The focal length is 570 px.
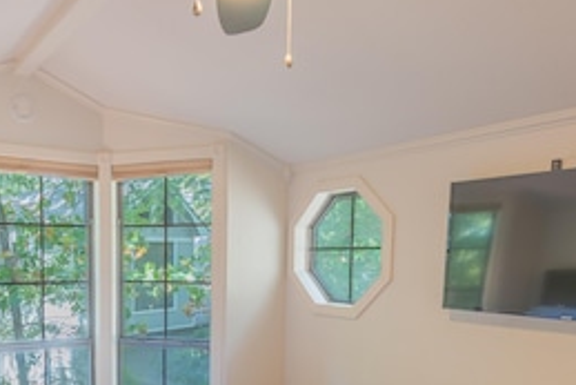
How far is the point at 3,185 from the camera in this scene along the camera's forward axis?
10.2ft

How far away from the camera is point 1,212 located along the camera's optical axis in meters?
3.10

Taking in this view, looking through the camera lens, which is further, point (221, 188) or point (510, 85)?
point (221, 188)

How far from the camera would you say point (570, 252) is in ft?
7.61

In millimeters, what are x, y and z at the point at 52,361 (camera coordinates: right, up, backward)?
(-1483, -1054, -3242)

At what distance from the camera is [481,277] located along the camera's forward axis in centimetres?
257

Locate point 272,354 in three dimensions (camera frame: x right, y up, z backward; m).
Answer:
(-0.11, -1.01, -3.47)

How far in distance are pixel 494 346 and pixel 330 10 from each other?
59.1 inches

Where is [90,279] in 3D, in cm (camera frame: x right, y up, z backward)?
(-127, -55, -343)

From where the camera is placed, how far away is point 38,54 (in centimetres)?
282

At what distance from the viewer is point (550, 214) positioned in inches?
94.0

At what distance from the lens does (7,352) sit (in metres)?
3.04

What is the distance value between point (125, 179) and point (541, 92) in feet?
7.08

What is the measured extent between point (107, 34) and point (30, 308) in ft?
5.43

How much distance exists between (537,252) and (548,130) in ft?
1.55

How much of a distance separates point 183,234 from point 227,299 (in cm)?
53

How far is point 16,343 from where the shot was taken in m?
3.08

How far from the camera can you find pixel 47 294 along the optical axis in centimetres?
324

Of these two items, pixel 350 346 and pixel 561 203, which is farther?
pixel 350 346

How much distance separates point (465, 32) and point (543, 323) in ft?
3.70

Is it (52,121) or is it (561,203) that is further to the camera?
(52,121)
